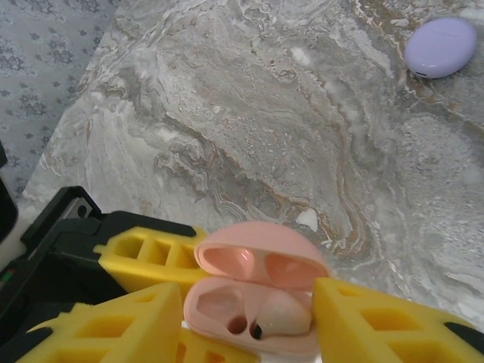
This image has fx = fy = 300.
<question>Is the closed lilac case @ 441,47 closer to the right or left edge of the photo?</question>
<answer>Right</answer>
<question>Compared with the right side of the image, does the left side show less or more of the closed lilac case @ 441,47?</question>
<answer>Less</answer>
